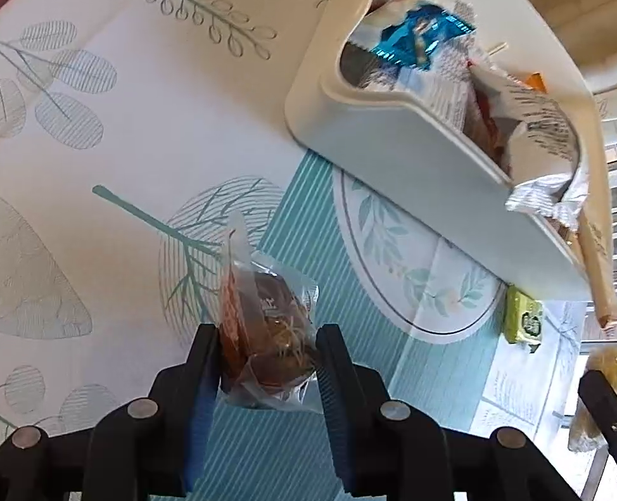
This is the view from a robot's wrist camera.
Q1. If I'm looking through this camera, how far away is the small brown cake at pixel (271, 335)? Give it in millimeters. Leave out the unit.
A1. 115

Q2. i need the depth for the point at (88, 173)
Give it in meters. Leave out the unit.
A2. 0.160

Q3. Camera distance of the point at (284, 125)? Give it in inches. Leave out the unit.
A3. 8.6

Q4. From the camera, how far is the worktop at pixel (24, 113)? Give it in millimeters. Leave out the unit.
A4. 144

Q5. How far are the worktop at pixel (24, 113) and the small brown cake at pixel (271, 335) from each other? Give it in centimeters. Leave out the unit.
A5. 15.8

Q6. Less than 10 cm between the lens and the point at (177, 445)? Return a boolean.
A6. true

